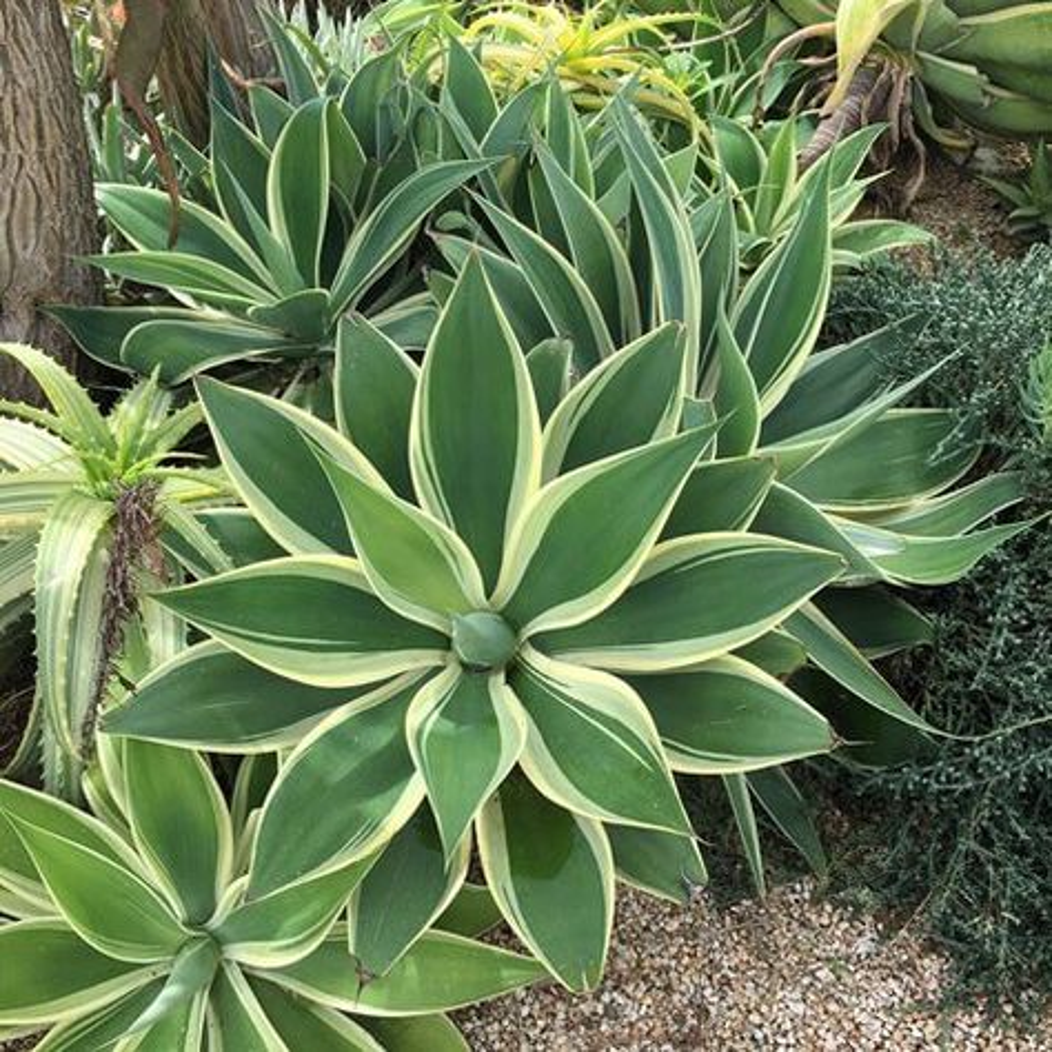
Camera distance of the central leaf bud at (482,640), in m?
Answer: Roughly 1.91 m.
Find the depth of the spot at pixel (706,593). In m, please.
Answer: Close to 1.92 m.
Is the camera more than 4 m away from the green leaf with white margin at (473,425)? Return a boolean.
Answer: false
Estimate the true distance between the agave plant at (769,420) and the central leaf bud at (482,640). In m, please.
Answer: ~0.62 m
How much more distant from the viewpoint is the agave plant at (769,420) than the variegated agave rosette at (487,626), in m?
Answer: Around 0.44 m deeper.
So how far away from us is the spot at pixel (5,493) in this picture, in m?
Answer: Approximately 2.20 m.
what is distance of the spot at pixel (407,678) to the camera
In m, please.
Answer: 1.96 m from the camera.
